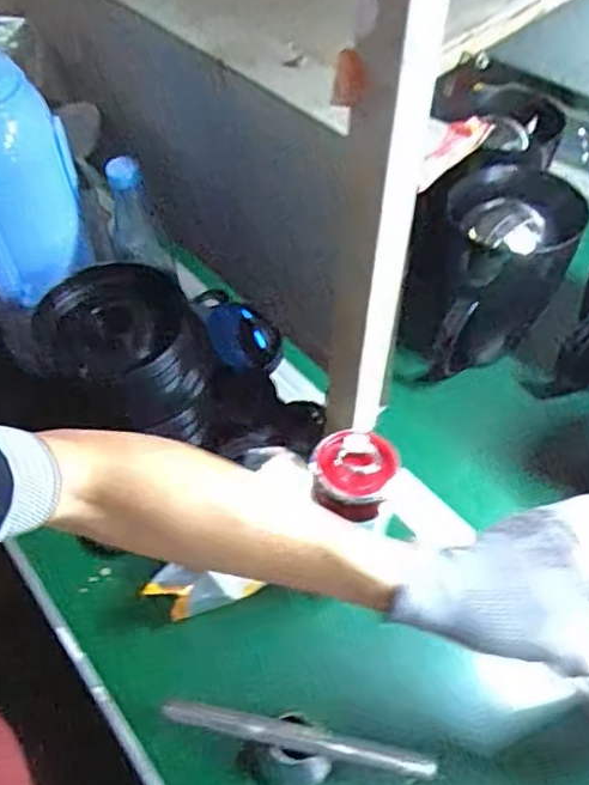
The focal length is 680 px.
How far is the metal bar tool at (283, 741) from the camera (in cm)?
51.4
